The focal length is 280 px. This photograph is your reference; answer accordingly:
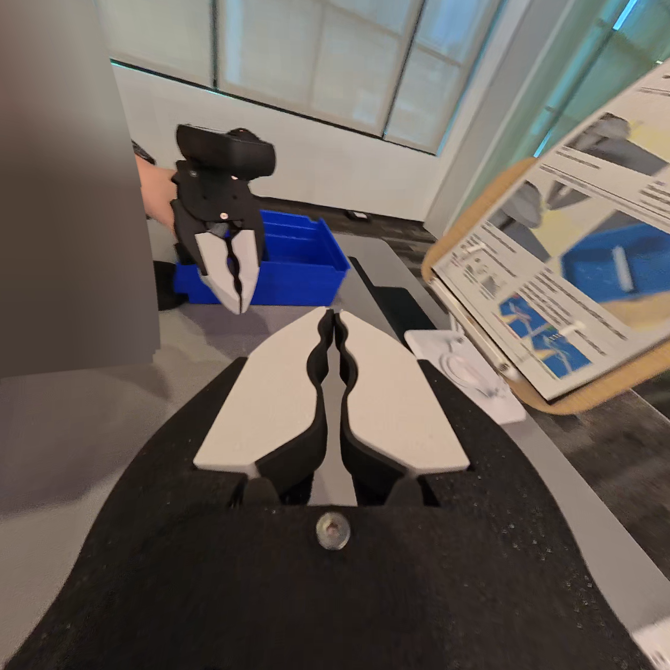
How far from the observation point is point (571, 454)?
143.6 cm

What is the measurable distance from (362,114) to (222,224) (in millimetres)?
3080

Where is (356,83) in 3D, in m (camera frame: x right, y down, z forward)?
(0.192, -2.215, 2.479)

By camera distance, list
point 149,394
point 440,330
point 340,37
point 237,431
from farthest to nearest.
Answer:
point 340,37, point 440,330, point 149,394, point 237,431

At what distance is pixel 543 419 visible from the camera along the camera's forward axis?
5.160 ft

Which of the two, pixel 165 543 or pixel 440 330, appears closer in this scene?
pixel 165 543

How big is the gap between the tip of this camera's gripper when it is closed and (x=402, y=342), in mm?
449

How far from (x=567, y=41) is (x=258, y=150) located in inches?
151.84

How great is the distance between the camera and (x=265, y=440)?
0.07 meters

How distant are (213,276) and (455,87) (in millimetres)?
3617

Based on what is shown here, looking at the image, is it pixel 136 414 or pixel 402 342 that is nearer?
pixel 136 414

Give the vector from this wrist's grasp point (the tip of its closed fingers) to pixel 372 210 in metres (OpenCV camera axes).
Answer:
(0.441, -1.433, 3.128)

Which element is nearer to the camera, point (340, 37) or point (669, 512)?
point (669, 512)

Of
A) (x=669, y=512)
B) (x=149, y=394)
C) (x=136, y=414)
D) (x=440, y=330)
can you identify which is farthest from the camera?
(x=669, y=512)

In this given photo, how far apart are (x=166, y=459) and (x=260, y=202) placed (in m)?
3.07

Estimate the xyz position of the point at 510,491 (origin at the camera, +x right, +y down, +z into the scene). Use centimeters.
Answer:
(3.7, 3.3, 5.9)

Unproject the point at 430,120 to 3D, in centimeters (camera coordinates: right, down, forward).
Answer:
(97.4, -218.5, 286.9)

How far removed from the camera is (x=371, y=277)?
0.73m

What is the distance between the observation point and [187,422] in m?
0.07

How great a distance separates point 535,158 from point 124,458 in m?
0.66

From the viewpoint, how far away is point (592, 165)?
1.170 feet

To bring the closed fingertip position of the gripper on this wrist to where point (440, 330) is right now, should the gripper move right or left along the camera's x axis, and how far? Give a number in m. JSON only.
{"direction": "right", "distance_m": 0.236}

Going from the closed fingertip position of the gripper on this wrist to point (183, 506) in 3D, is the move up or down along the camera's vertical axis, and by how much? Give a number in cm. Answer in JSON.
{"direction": "down", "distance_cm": 4.4}

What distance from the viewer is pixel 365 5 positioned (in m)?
2.16

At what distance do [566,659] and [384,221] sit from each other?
3.61 m

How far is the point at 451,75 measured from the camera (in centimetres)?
264.9

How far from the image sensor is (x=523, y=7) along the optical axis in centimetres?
239.5
